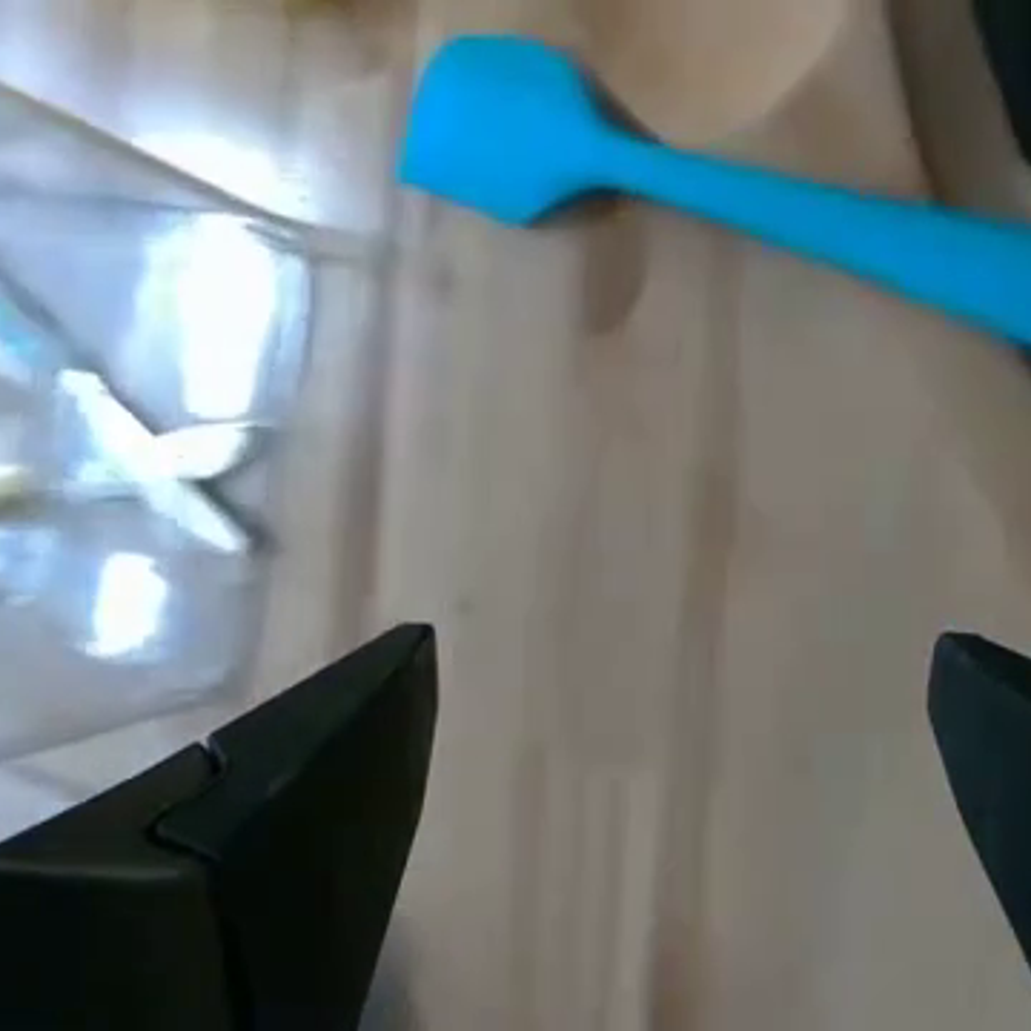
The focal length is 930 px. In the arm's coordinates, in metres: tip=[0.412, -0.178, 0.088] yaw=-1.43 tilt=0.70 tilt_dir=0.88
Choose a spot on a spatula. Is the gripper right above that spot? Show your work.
Spatula: pixel (877, 244)
Going straight down, the gripper lands at: (854, 677)
Offset right in the picture ≈ 0.012 m
Offset up in the picture ≈ 0.077 m
Picture right, in the arm's axes = (cos(yaw), sin(yaw)) = (cos(-1.43), sin(-1.43)) = (0.140, -0.990)
Picture up, in the arm's axes = (-sin(yaw), cos(yaw)) = (0.990, 0.140)
Move = offset right · picture right + offset up · picture up = 0.012 · (0.140, -0.990) + 0.077 · (0.990, 0.140) = (0.078, -0.001) m
Goal = tip + move = (0.412, -0.178) + (0.078, -0.001) = (0.490, -0.179) m
Length of the move = √(0.078² + (-0.001)²) = 0.078 m
Lined up (within 0.02 m)? 0.078 ≥ 0.02, so no
